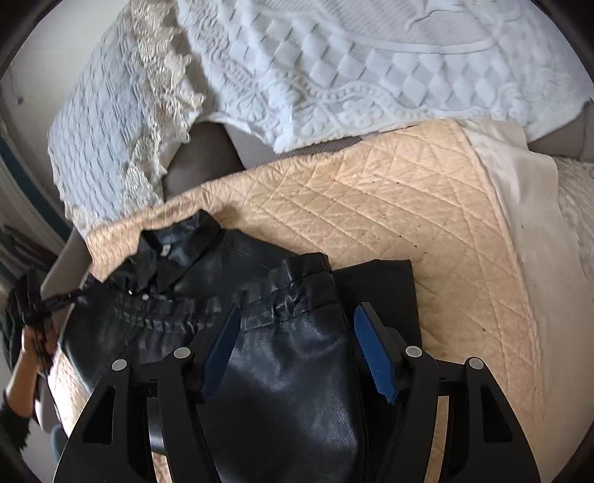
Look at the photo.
[request] Say how much deeper the spot at (x=193, y=281) sits than the spot at (x=484, y=215).
[A] 64 millimeters
[B] 35 millimeters
[C] 116 millimeters
[D] 19 millimeters
[reply] C
[request] Say how much deeper the spot at (x=216, y=97) sits than the spot at (x=364, y=57).
[A] 44 millimeters
[B] 81 millimeters
[reply] B
[request] What's the z-distance of the spot at (x=322, y=111) from the camera?
[A] 125 millimeters
[B] 238 millimeters
[C] 451 millimeters
[D] 855 millimeters
[reply] B
[request] the camera and the spot at (x=297, y=114) less than 400 millimeters apart?
[A] No
[B] Yes
[reply] B
[request] Judge whether the spot at (x=466, y=116) lies more than 400 millimeters away from the camera.
[A] No
[B] Yes
[reply] A
[request] Q: distance between the spot at (x=484, y=215) and the spot at (x=193, y=281)?
[A] 334 millimeters
[B] 1197 millimeters
[C] 632 millimeters
[reply] A
